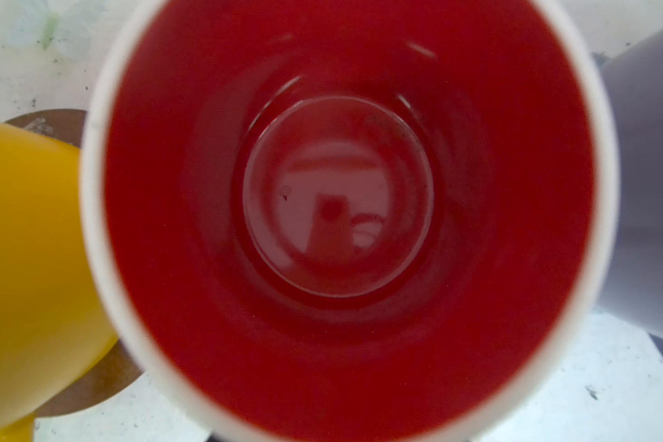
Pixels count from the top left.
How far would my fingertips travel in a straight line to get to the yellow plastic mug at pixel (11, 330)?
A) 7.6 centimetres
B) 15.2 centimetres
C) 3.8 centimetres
A

